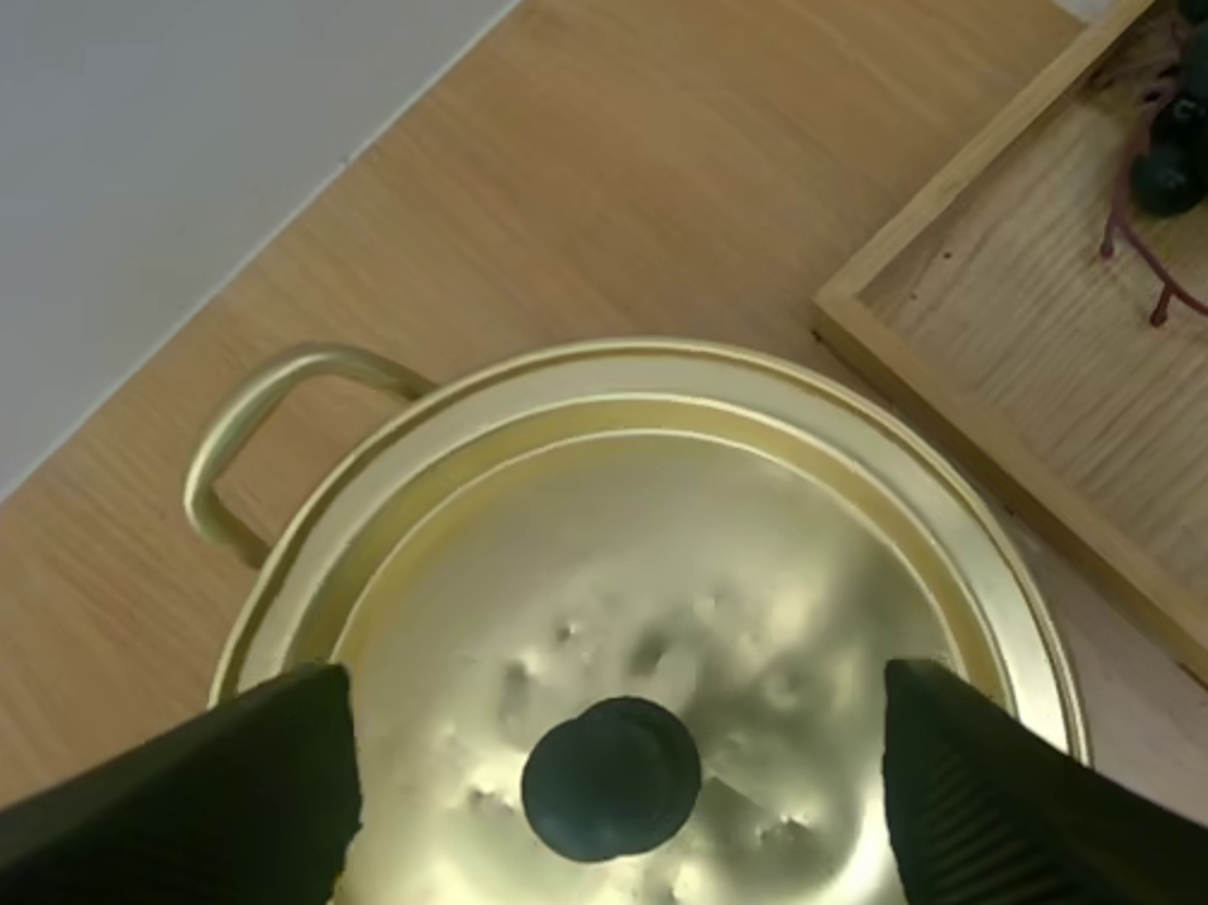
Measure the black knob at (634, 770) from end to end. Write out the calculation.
True size ≈ 3.5 cm
Edge pixels: (530, 823), (693, 742)
Size in pixels = √((693 - 530)² + (823 - 742)²) = 182 px
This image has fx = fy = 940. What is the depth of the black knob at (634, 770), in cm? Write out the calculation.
Distance from the camera = focal length × true size / size in pixels = 940 × 3.5 / 182 = 18.1 cm
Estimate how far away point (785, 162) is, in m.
0.315
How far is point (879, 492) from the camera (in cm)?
20.7
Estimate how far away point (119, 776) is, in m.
0.079
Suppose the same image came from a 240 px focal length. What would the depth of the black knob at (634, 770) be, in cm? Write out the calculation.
Distance from the camera = focal length × true size / size in pixels = 240 × 3.5 / 182 = 4.6 cm
